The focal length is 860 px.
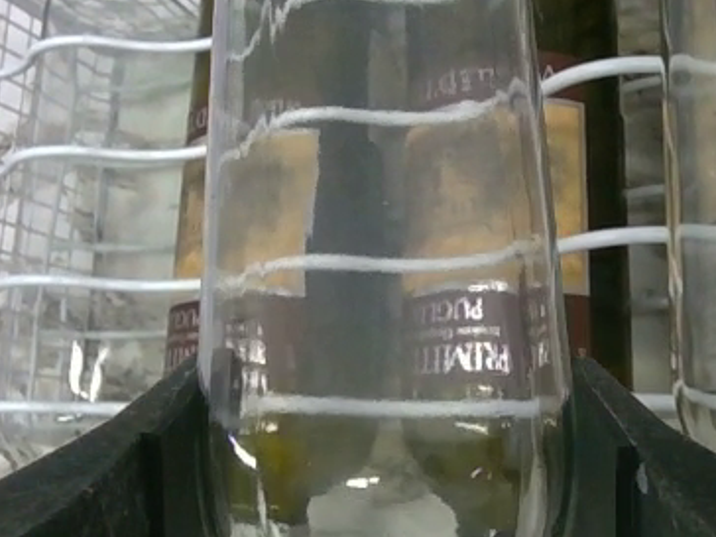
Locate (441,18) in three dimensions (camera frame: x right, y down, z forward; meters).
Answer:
(0.013, -0.039, 0.133)

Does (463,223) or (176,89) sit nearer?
(463,223)

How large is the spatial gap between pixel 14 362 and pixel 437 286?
1.189 feet

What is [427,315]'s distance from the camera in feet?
0.382

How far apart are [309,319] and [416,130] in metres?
0.032

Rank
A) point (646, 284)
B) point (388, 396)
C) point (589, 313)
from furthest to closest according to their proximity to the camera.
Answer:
point (646, 284), point (589, 313), point (388, 396)

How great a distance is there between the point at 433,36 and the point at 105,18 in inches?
12.14

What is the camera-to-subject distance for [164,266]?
1.320ft

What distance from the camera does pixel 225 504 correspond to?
12.4 centimetres

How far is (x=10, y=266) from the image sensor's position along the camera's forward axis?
0.448m

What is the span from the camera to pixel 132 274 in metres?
0.410

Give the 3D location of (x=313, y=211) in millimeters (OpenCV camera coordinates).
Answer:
(-6, -8, 122)

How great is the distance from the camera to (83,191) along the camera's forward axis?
43.5 cm

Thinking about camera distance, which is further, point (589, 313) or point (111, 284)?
point (111, 284)

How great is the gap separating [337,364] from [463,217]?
1.09 inches

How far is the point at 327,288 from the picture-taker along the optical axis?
0.389 feet

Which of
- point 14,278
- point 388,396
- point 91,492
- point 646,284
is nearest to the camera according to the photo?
point 91,492

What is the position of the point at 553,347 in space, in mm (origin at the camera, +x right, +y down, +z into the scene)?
(28, 11, 120)

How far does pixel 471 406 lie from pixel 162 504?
4.0 centimetres

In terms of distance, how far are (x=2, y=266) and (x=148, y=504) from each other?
387mm

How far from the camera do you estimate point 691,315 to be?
0.599 feet

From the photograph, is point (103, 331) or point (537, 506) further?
point (103, 331)

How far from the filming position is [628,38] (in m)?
0.322
